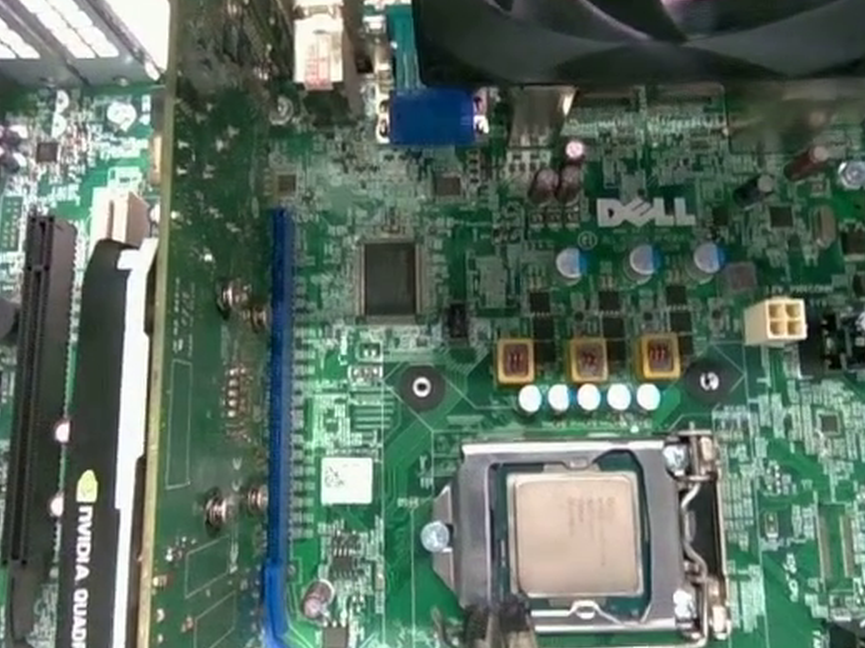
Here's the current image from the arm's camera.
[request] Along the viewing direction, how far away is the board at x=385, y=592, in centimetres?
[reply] About 16.5 centimetres.
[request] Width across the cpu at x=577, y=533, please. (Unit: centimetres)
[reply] Probably around 3.1 centimetres.
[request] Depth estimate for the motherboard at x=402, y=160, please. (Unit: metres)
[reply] Close to 0.181 metres.
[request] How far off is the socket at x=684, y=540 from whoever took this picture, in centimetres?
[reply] About 16.4 centimetres.
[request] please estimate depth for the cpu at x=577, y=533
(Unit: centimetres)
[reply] 16.1 centimetres or so.
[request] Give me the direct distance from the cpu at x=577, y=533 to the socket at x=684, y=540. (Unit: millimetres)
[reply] Roughly 28 millimetres.
